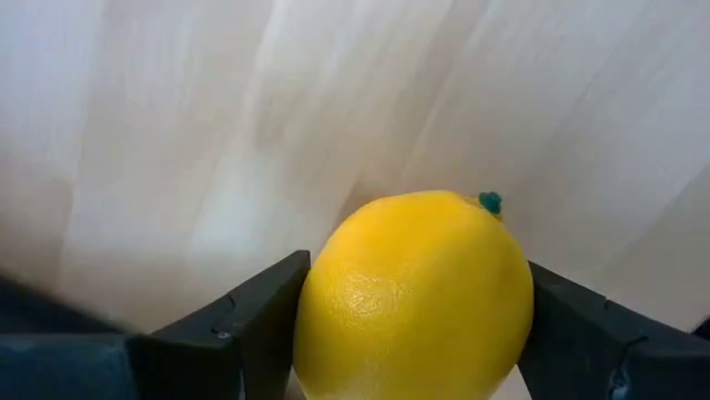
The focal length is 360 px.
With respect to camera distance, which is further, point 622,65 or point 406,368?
point 622,65

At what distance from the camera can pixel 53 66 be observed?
12.0 centimetres

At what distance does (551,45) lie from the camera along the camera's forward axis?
10.3cm

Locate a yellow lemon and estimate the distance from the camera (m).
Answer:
[413, 295], 0.070 m

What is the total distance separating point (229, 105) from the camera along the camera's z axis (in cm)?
11.9

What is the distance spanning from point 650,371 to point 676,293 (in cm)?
11.1

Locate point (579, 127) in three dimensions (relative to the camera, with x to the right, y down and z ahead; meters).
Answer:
(0.069, -0.024, 0.111)

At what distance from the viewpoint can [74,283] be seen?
156 millimetres

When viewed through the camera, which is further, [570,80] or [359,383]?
[570,80]

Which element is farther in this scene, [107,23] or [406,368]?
[107,23]

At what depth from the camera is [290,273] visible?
0.085 metres

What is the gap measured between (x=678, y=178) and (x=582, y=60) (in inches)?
2.02

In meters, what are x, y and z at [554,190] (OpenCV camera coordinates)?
(0.066, -0.004, 0.120)

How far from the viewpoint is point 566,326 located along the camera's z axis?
67 mm

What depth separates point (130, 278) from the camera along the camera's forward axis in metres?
0.152

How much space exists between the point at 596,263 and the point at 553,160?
0.145 ft

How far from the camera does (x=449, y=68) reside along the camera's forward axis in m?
0.108

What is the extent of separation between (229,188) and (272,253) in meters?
0.030
